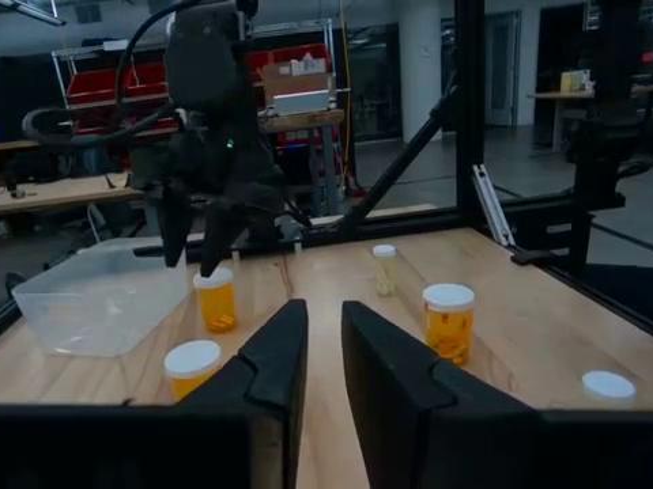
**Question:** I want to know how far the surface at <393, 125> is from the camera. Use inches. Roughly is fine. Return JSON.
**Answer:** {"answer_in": 206}

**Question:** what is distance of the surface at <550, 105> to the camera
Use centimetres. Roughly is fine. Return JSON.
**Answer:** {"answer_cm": 547}

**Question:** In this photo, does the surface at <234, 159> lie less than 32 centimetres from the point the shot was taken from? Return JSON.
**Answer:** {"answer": false}

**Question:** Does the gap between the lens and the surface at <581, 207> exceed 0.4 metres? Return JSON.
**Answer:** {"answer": true}

